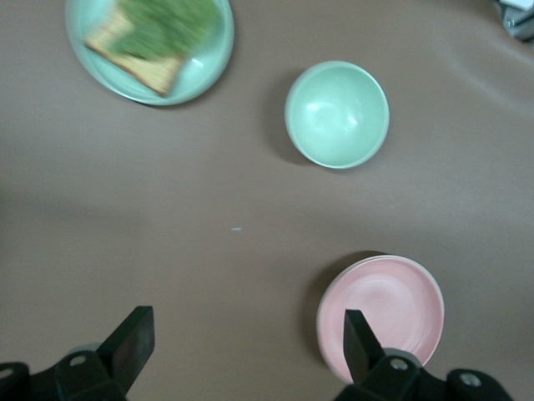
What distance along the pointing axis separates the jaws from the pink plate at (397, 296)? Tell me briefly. About 12.8 inches along the axis.
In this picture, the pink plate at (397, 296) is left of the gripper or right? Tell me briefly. Right, judging by the image.
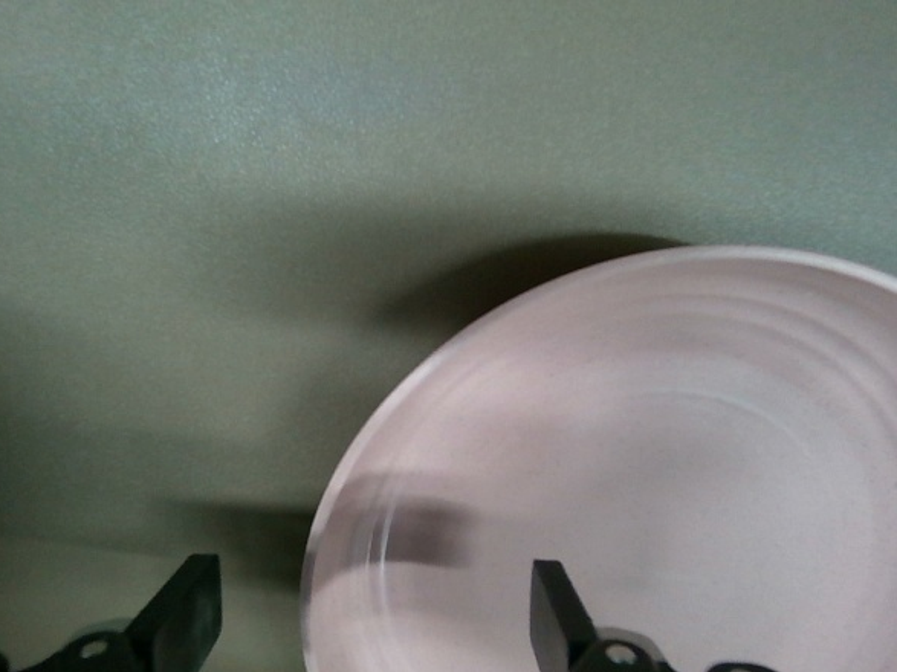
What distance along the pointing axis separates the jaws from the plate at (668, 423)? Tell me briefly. About 0.2 inches along the axis.
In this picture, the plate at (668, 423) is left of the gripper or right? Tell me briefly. Right, judging by the image.
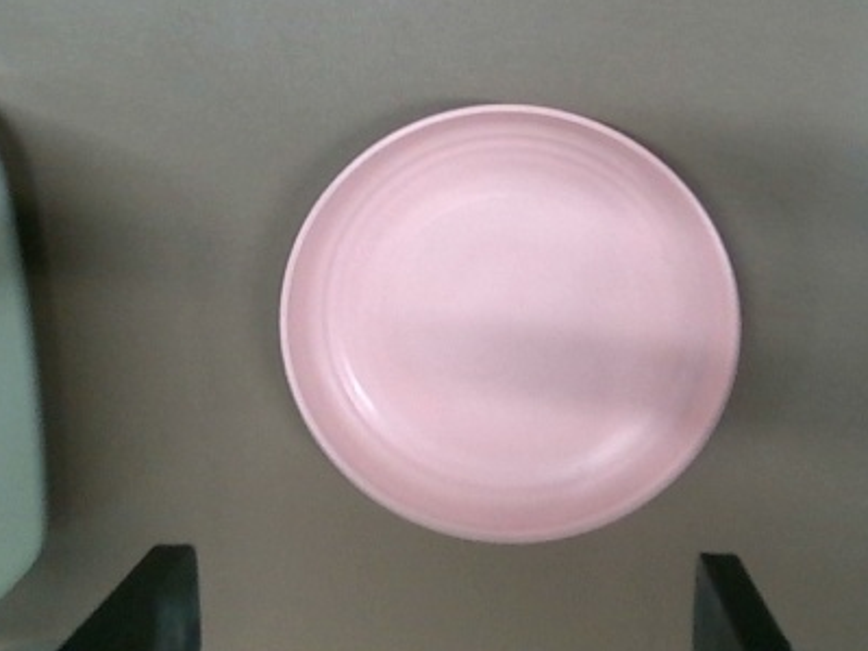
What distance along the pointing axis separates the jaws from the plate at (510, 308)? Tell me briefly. About 9.0 inches along the axis.
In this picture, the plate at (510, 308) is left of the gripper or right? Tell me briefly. Right, judging by the image.
